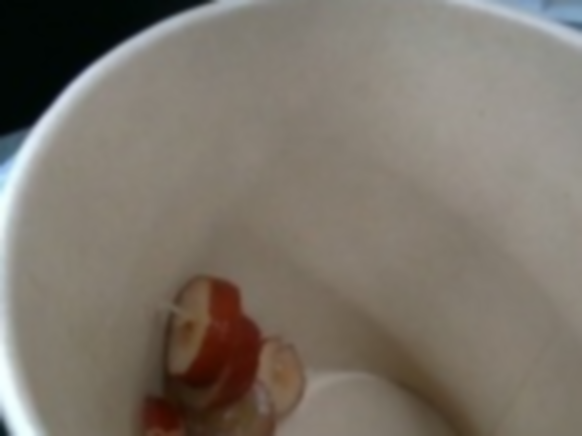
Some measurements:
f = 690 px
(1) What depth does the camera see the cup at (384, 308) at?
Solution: 0.160 meters
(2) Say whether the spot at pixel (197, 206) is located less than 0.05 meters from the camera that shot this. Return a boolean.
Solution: False
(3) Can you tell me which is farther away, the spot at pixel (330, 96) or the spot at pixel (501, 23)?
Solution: The spot at pixel (330, 96)
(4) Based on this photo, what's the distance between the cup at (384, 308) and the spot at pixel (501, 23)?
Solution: 0.081 meters
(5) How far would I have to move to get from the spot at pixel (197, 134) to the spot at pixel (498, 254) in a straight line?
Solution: 0.057 meters
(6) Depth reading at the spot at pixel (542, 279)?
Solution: 0.113 meters
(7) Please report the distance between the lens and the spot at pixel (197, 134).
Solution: 0.107 meters
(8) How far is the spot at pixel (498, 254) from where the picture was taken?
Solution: 0.122 meters
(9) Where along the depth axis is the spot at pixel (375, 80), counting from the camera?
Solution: 0.111 meters
